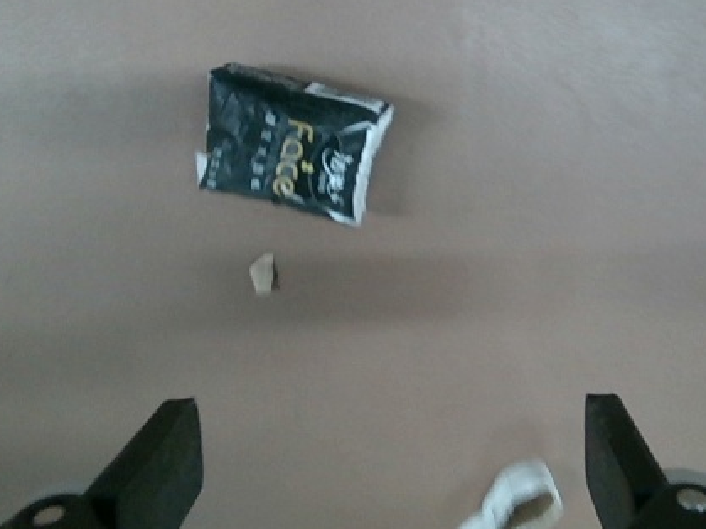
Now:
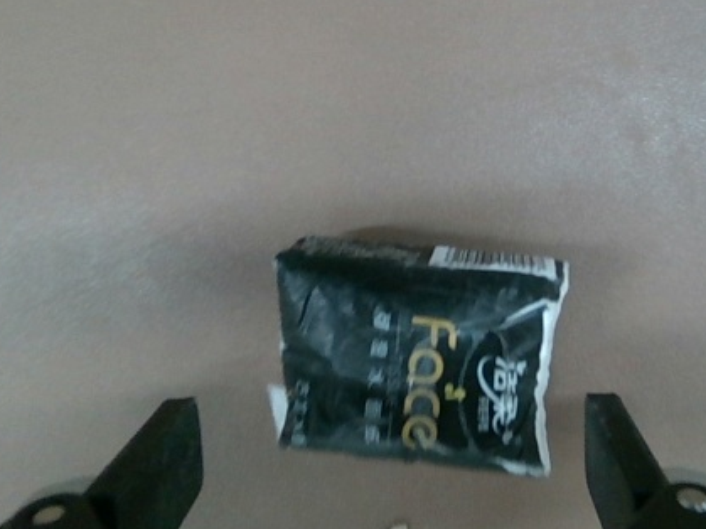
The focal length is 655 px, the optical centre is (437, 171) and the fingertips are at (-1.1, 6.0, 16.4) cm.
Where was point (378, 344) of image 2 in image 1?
[266, 132]
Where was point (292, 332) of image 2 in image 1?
[215, 118]
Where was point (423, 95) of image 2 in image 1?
out of view
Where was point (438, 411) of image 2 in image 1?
[296, 176]
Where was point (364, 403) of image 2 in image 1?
[253, 165]
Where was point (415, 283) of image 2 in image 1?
[293, 100]
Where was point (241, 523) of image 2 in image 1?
[169, 243]
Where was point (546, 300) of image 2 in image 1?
[369, 122]
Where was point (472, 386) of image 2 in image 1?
[318, 165]
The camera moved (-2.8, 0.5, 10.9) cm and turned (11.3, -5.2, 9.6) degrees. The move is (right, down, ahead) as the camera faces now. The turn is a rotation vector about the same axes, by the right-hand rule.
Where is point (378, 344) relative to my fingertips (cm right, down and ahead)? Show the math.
Match in image 1: (266, 132)
Lens distortion: small
With the camera's turn undone = (266, 132) rotated by (-11.3, 5.2, -9.6) degrees = (333, 285)
Disparity in y = 285 - 344 = -59 px
Pixels from centre = 285 - 171 = 114 px
Depth = (focal length · move down - pixels from centre · move ahead) / disparity = (655 · 0.5 - 114 · 10.9) / (-59) = (327.5 - 1242.6) / (-59) = -915.1 / (-59) = 15.5 cm
Right of the camera = (x - centre x) · depth / focal length = (378 - 437) · 15.5 / 655 = -1.4 cm
Down from the camera = (y - centre y) · depth / focal length = (344 - 171) · 15.5 / 655 = 4.1 cm
From the fingertips = (right, down, depth) - fingertips = (-1.4, 4.1, 15.5) - (-1.1, 6.0, 16.4) = (-0.3, -1.9, -0.9) cm
If I closed now, would that point be between the fingertips? no
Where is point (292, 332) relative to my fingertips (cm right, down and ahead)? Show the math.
Match in image 1: (215, 118)
Lens distortion: small
With the camera's turn undone = (215, 118) rotated by (-11.3, 5.2, -9.6) degrees = (283, 279)
Disparity in y = 279 - 332 = -53 px
Pixels from centre = 279 - 171 = 108 px
Depth = (focal length · move down - pixels from centre · move ahead) / disparity = (655 · 0.5 - 108 · 10.9) / (-53) = (327.5 - 1177.2) / (-53) = -849.7 / (-53) = 16.0 cm
Right of the camera = (x - centre x) · depth / focal length = (292 - 437) · 16.0 / 655 = -3.5 cm
Down from the camera = (y - centre y) · depth / focal length = (332 - 171) · 16.0 / 655 = 3.9 cm
From the fingertips = (right, down, depth) - fingertips = (-3.5, 3.9, 16.0) - (-1.1, 6.0, 16.4) = (-2.4, -2.1, -0.4) cm
If I closed now, would that point be between the fingertips? no
